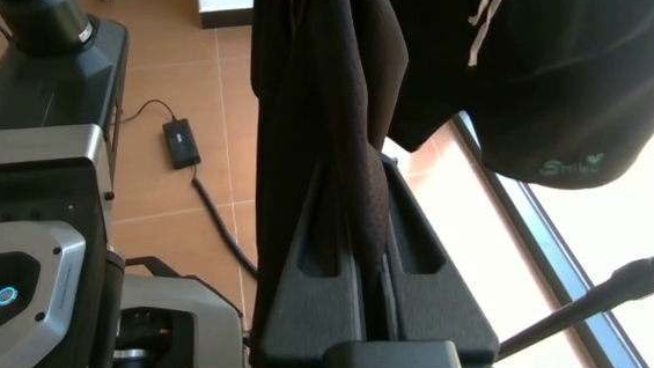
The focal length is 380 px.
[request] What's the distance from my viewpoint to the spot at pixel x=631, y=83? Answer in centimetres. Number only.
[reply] 46.4
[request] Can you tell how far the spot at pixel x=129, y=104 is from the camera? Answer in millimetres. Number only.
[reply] 1557
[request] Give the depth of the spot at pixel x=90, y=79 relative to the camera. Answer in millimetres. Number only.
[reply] 462
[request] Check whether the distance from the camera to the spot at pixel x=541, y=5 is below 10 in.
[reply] No
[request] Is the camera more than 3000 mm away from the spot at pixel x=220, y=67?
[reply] No
